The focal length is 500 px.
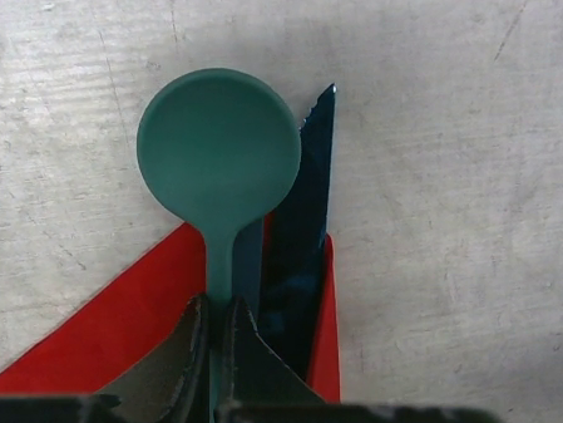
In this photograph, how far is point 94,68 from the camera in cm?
13.4

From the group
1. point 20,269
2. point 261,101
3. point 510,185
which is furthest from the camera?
point 510,185

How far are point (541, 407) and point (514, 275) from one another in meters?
0.056

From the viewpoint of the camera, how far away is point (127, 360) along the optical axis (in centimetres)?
15.0

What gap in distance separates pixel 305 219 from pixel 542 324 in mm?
96

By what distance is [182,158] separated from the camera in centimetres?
12.3

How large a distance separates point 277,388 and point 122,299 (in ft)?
0.276

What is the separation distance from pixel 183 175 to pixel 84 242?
4.3 cm

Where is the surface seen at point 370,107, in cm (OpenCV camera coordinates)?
(2.6, -3.0, 15.0)

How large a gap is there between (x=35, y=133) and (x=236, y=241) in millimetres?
64

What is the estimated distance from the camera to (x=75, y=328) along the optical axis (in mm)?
145

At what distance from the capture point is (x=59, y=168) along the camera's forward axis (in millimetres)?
138

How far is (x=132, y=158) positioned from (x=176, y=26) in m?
0.038

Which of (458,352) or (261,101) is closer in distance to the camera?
(261,101)

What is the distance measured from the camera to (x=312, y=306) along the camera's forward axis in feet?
0.508

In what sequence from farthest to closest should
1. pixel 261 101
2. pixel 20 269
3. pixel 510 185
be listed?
pixel 510 185 → pixel 20 269 → pixel 261 101

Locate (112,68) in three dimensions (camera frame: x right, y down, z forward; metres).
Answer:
(-0.047, -0.039, 0.135)

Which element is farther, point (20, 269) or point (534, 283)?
point (534, 283)

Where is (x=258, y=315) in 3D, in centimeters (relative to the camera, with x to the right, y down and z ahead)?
(-0.7, 3.3, 15.3)

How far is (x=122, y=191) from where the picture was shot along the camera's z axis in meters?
0.142

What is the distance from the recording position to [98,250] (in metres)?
0.145

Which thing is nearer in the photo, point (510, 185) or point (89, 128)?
point (89, 128)

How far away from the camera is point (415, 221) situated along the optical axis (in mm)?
160
